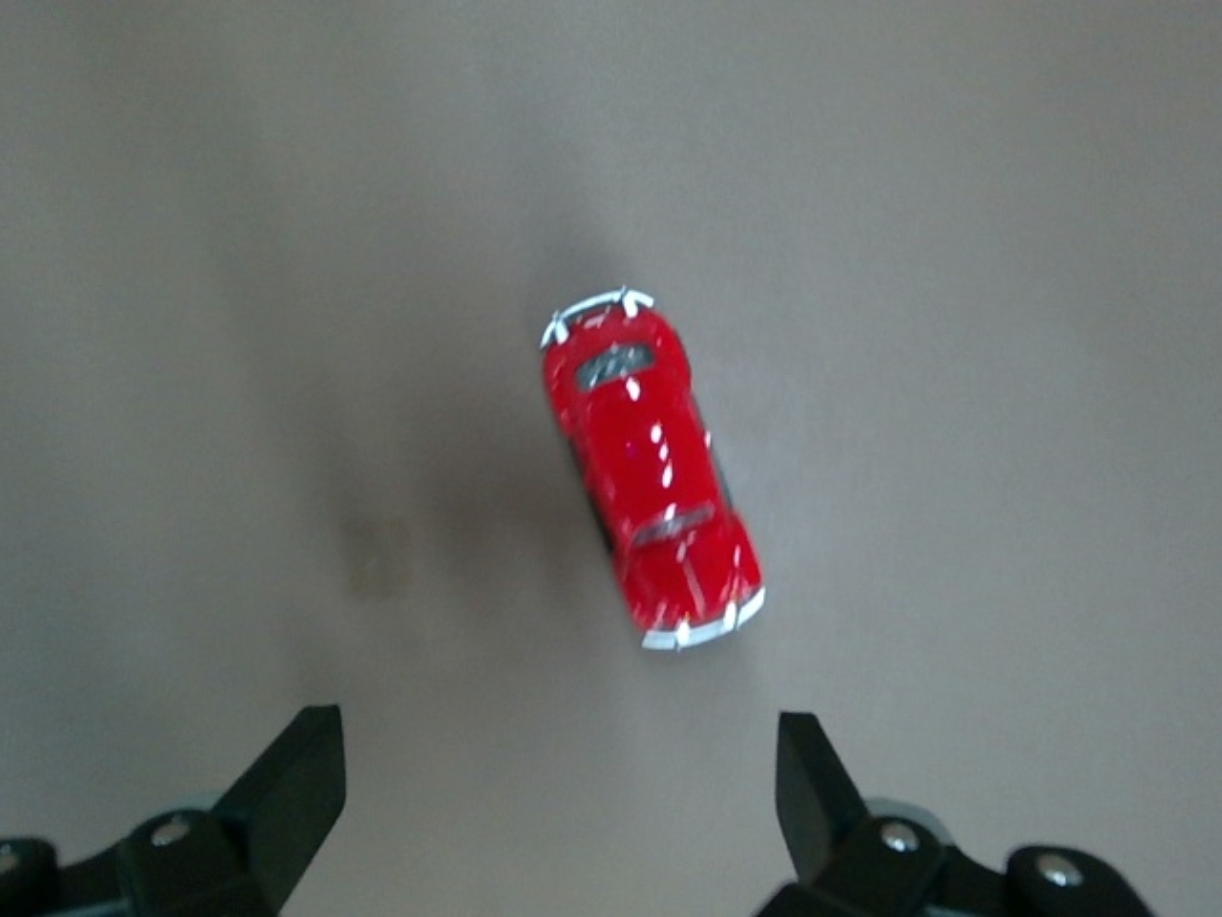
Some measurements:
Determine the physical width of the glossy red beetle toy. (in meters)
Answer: 0.04 meters.
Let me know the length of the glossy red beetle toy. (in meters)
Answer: 0.12 meters.
